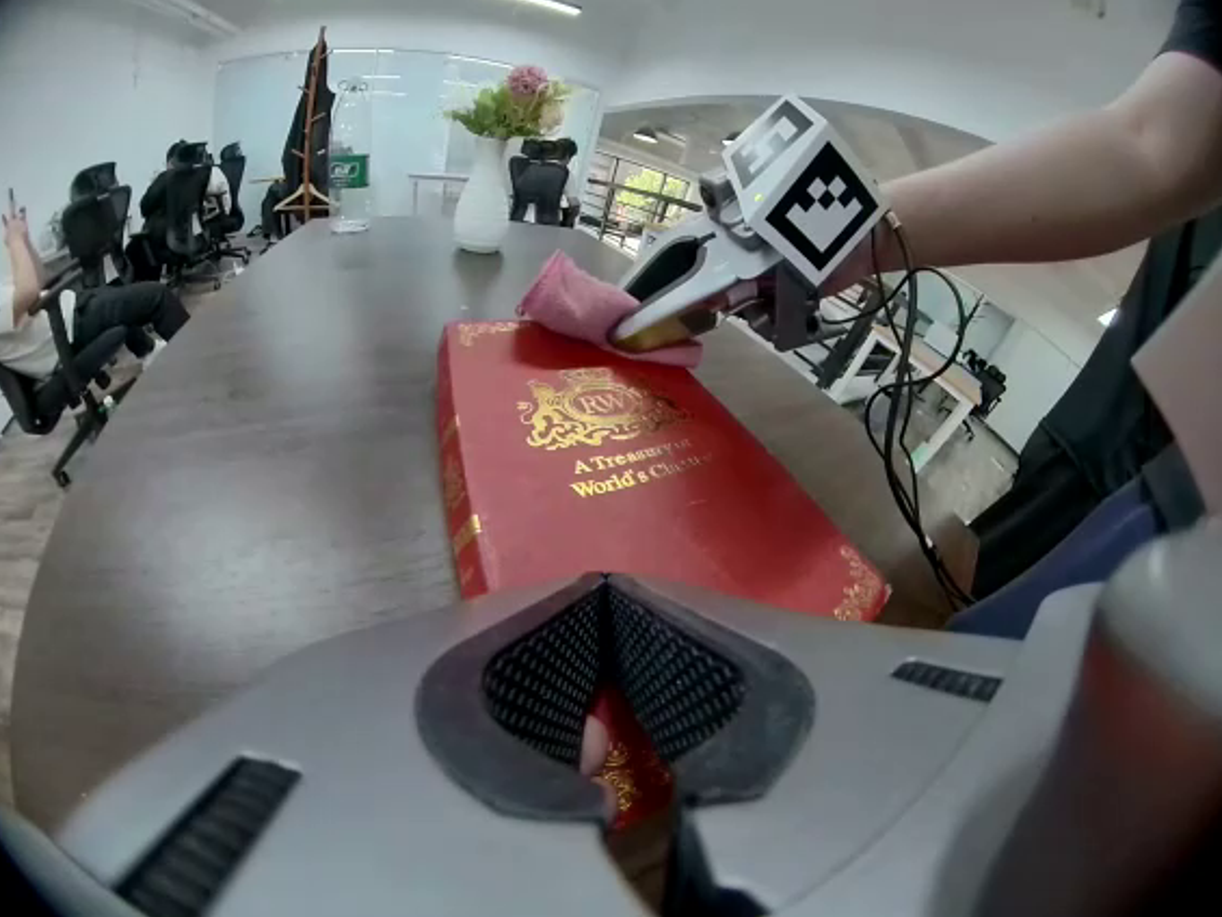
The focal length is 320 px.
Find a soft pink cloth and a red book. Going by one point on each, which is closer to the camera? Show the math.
Soft pink cloth: at (565, 299), depth ~ 20.9 cm
Red book: at (580, 457), depth ~ 15.8 cm
Compare the depths: 15.8 < 20.9
Answer: red book
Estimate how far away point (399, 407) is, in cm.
21.0
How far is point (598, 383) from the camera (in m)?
0.210
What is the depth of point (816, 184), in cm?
12.5
